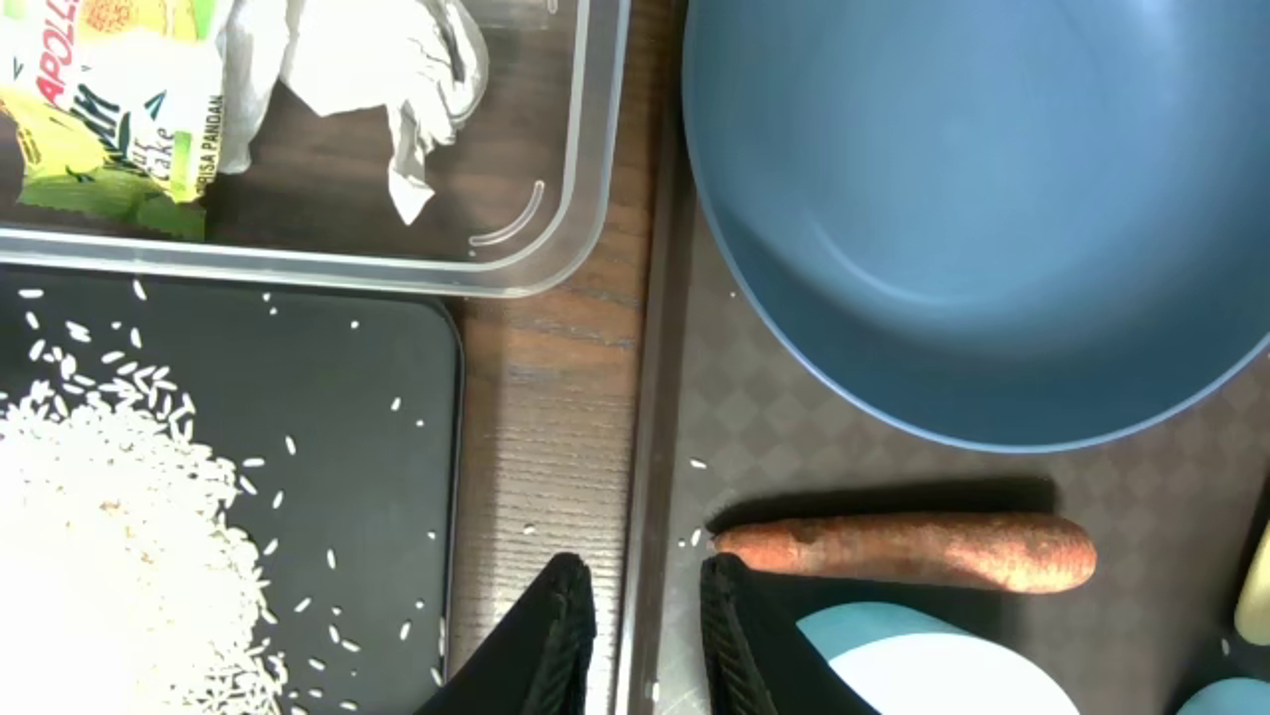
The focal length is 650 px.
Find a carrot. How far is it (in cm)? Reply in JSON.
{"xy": [1013, 553], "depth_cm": 21.0}
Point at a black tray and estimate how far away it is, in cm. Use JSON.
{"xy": [284, 374], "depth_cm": 20.8}
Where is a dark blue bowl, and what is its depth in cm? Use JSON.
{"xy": [981, 161], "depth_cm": 22.3}
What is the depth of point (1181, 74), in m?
0.215
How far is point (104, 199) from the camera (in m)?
0.185
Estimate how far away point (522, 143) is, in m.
0.211
